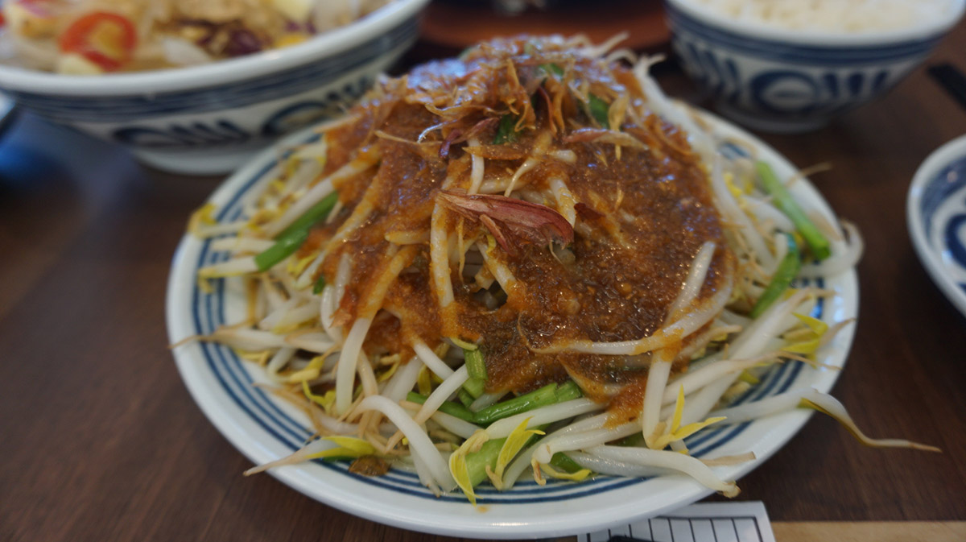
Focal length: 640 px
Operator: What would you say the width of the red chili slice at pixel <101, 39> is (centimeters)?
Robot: 2.6cm
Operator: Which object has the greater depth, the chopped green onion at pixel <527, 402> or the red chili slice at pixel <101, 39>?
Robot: Farther: the red chili slice
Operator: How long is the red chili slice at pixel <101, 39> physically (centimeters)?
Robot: 3.6cm, roughly.
